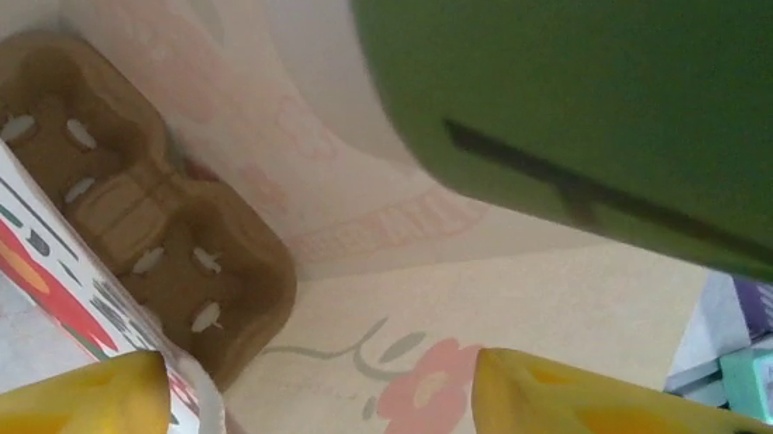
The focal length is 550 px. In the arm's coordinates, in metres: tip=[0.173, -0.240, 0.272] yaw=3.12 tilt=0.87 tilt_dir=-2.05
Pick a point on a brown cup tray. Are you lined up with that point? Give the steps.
Brown cup tray: at (141, 212)
Spot straight below the gripper: (104, 355)
Error right in the picture ≈ 0.007 m
Error up in the picture ≈ 0.076 m
Picture right, in the arm's axes = (cos(yaw), sin(yaw)) = (cos(3.12), sin(3.12)) = (-1.000, 0.022)
Picture up, in the arm's axes = (-sin(yaw), cos(yaw)) = (-0.022, -1.000)
Move = error right × picture right + error up × picture up = 0.007 × (-1.000, 0.022) + 0.076 × (-0.022, -1.000) = (-0.009, -0.076) m
Goal = tip + move = (0.173, -0.240) + (-0.009, -0.076) = (0.164, -0.316) m
Length of the move = √((-0.009)² + (-0.076)²) = 0.077 m
Lined up (within 0.02 m)? 0.077 ≥ 0.02, so no
